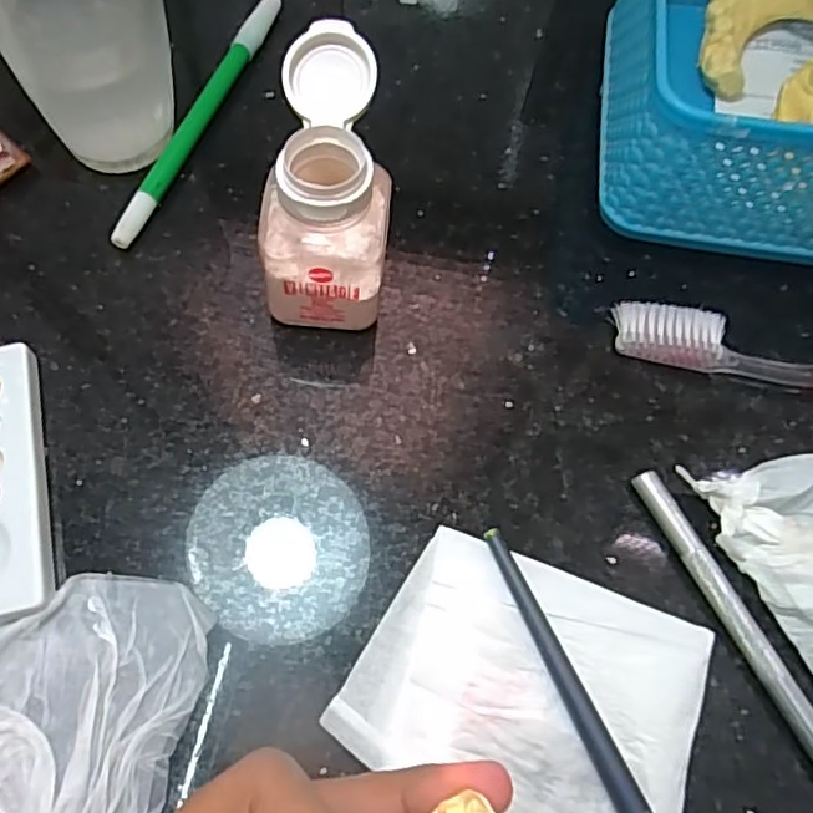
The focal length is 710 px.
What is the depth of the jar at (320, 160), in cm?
24.0
